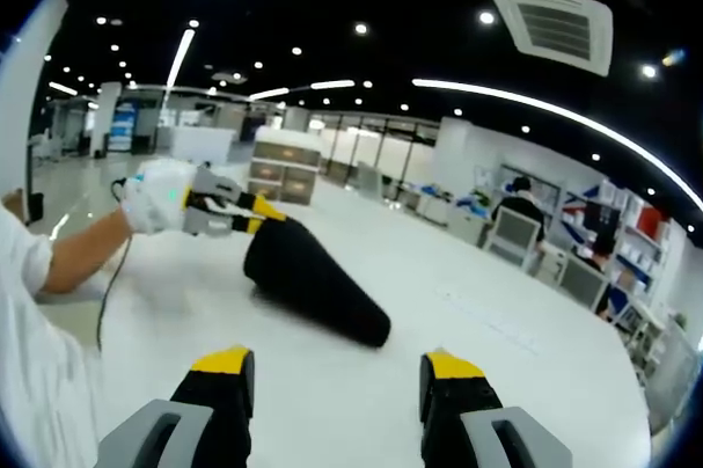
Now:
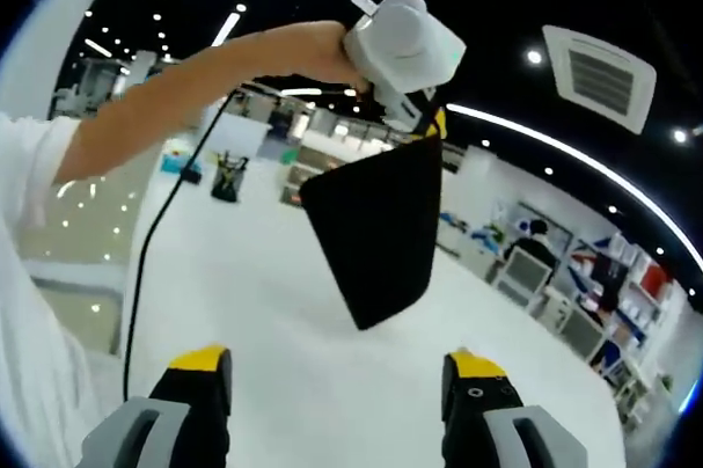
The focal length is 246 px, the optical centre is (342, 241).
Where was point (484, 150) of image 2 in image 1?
[458, 119]
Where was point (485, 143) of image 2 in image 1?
[458, 112]
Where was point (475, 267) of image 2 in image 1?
[464, 234]
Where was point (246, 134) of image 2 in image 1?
[214, 143]
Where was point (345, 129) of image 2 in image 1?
[319, 122]
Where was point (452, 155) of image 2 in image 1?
[428, 130]
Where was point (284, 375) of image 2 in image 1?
[232, 330]
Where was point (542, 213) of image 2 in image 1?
[526, 172]
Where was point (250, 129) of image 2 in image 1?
[218, 137]
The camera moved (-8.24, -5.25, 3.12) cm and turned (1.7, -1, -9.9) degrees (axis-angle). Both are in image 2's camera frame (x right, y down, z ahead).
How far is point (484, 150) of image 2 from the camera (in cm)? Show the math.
Same point in image 1: (458, 119)
Lens distortion: too large to triangulate
Depth by eye ~ 436.5 cm
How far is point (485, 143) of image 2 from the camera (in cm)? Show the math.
Same point in image 1: (458, 112)
Lens distortion: too large to triangulate
Depth by eye ~ 418.5 cm
